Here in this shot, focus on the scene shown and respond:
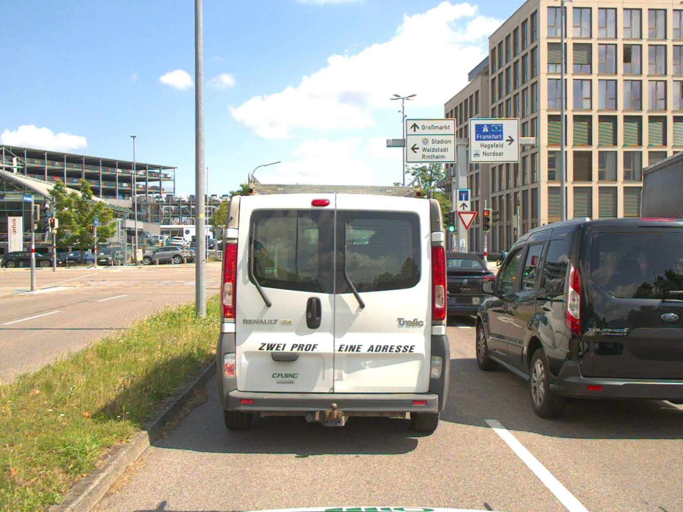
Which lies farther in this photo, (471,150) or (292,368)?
(471,150)

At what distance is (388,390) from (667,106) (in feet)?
250

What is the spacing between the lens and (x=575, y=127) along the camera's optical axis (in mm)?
70393

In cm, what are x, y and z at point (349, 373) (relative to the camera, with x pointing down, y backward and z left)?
(85, -521, -6)

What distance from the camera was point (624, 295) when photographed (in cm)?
583

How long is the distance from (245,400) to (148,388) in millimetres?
1711

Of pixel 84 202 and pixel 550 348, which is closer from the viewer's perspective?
pixel 550 348

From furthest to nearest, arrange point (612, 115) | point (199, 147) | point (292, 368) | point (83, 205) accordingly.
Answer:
point (612, 115) → point (83, 205) → point (199, 147) → point (292, 368)

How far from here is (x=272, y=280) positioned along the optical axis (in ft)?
17.3

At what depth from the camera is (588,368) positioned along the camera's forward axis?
577cm

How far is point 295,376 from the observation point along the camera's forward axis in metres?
5.22

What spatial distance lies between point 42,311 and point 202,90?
8.68 m

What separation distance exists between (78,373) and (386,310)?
12.8ft

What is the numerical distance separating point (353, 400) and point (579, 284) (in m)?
2.28

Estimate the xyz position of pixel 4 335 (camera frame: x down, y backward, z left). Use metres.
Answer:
(1.42, -12.88, 6.28)

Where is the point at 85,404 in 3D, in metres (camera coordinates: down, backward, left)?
(1.25, -6.10, 2.27)

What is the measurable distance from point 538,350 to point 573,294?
0.92 meters

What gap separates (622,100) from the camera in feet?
234

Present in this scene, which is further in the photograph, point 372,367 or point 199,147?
point 199,147

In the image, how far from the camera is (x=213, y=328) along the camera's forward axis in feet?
35.0

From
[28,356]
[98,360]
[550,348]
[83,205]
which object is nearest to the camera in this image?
[550,348]

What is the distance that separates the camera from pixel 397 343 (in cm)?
526

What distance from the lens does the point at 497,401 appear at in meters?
7.17
